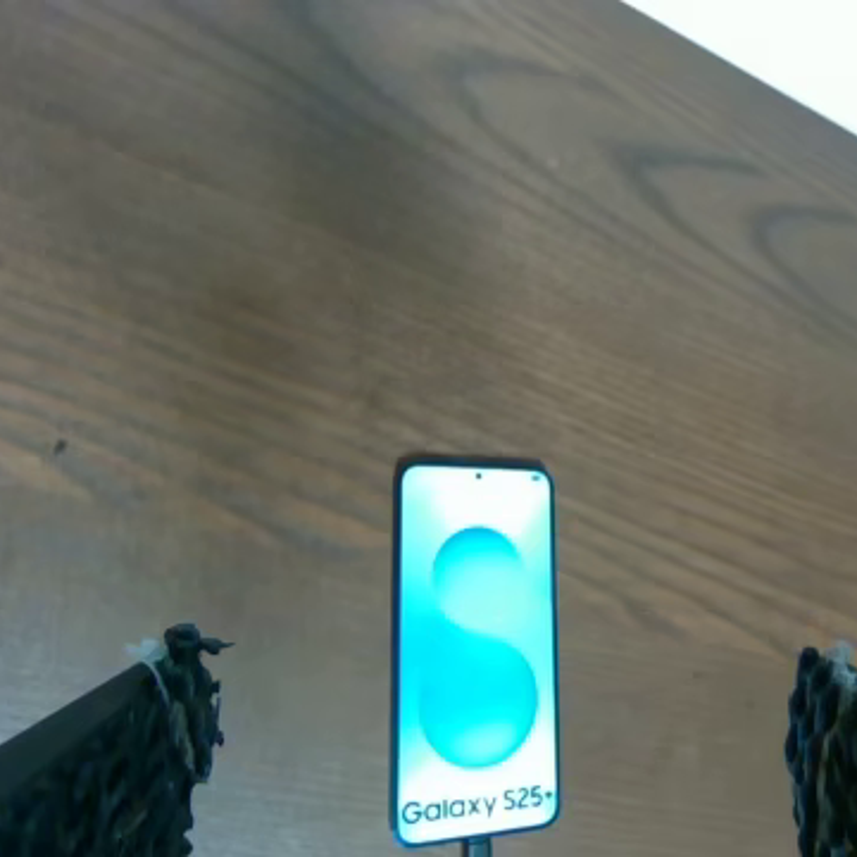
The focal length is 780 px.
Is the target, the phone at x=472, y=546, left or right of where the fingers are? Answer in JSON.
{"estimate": "left"}
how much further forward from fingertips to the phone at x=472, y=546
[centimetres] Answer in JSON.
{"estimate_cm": 21.4}
